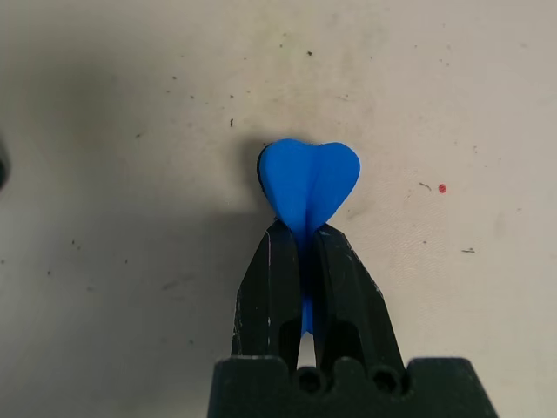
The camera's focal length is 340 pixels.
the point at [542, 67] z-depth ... 14.6cm
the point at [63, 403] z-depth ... 13.6cm
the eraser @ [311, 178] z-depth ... 11.8cm
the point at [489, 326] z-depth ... 14.2cm
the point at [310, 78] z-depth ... 14.3cm
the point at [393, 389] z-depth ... 6.3cm
